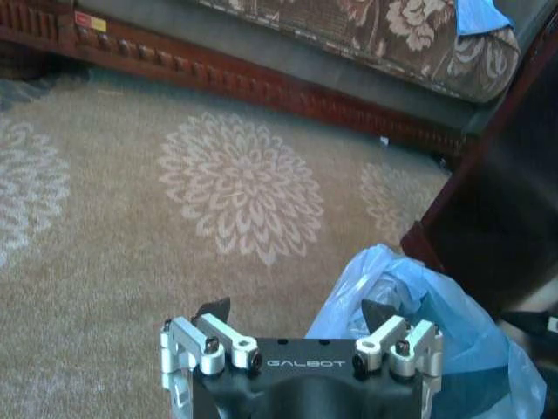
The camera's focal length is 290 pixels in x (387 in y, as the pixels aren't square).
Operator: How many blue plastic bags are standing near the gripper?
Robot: There is one blue plastic bag near the gripper.
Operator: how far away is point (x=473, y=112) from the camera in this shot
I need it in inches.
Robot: 44.8 inches
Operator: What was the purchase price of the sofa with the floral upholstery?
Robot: The photo cannot show its price
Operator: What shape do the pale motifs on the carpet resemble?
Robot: Round, many-petalled flowers
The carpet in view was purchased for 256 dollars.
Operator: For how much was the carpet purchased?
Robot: 256 dollars
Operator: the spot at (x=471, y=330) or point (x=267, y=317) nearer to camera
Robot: The spot at (x=471, y=330)
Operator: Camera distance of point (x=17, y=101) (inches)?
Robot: 23.8 inches
